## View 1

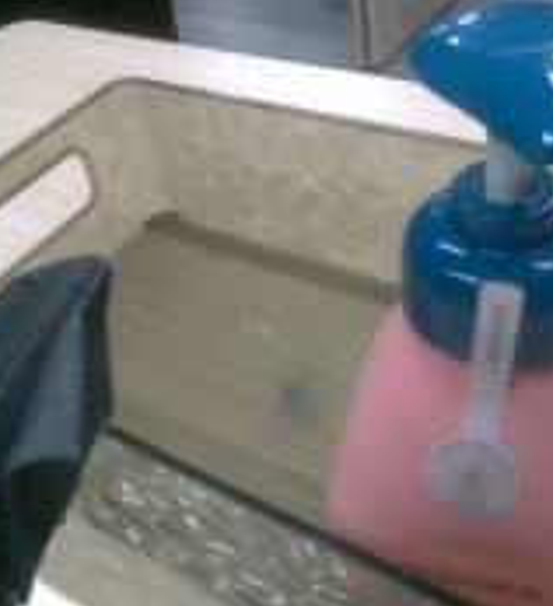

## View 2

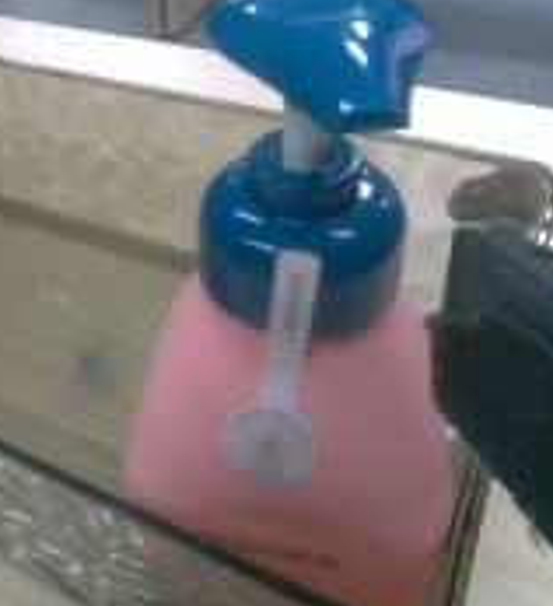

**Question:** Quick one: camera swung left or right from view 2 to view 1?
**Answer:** left

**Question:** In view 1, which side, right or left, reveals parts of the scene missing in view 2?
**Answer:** left

